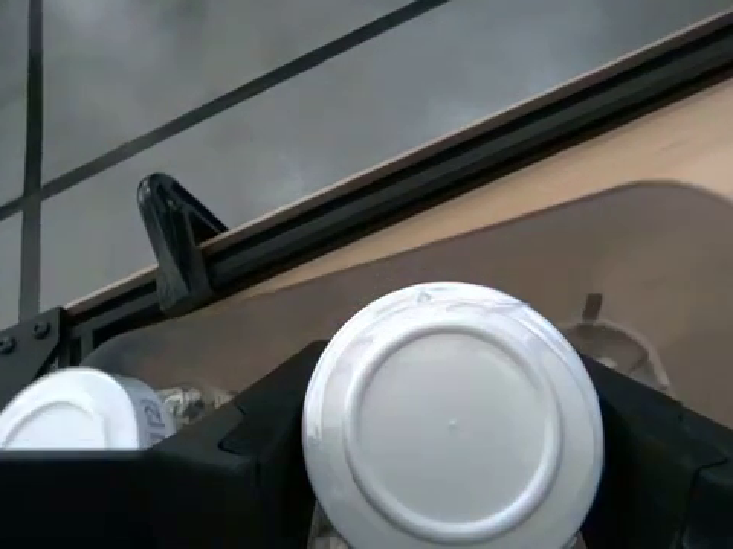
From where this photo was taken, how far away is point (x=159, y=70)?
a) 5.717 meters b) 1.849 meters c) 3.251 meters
b) 1.849 meters
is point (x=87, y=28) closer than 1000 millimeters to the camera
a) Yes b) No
b) No
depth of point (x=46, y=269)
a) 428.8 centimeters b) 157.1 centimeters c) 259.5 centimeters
b) 157.1 centimeters
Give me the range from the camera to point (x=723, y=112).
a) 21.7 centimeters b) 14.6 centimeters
a) 21.7 centimeters
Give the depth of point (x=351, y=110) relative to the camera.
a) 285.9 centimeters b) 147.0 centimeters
b) 147.0 centimeters
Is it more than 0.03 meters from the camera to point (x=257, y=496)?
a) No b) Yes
b) Yes
